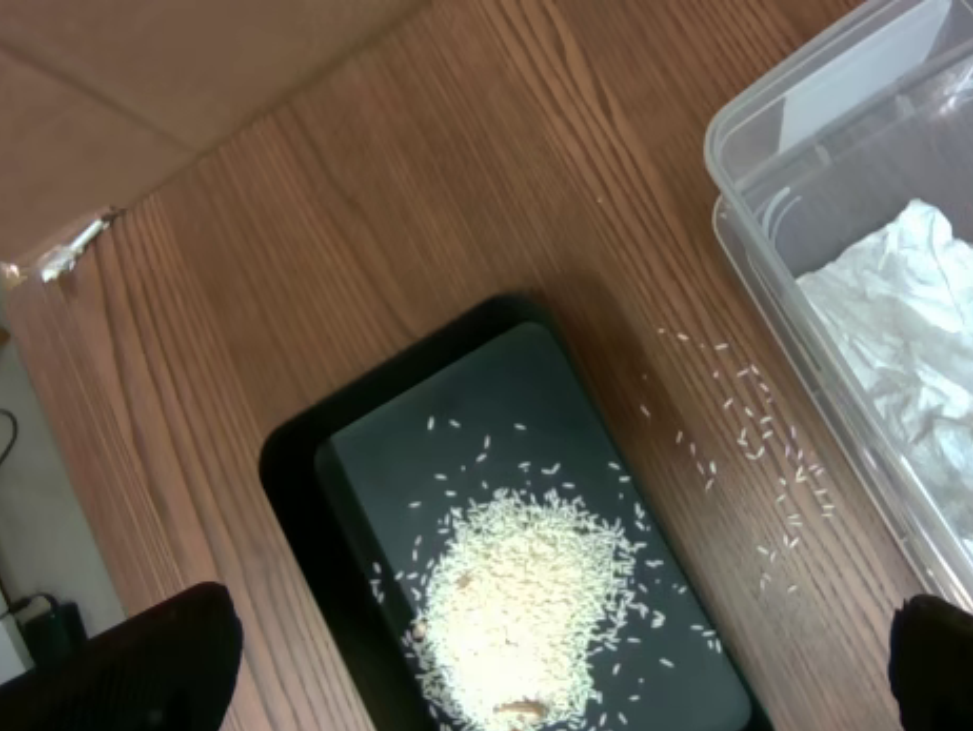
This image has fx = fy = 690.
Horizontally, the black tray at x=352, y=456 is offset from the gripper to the left.
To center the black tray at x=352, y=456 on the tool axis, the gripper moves 0.129 metres to the left and 0.148 metres down.
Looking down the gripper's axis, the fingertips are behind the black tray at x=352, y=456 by 0.277 metres.
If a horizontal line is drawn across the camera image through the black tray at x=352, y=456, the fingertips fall below it.
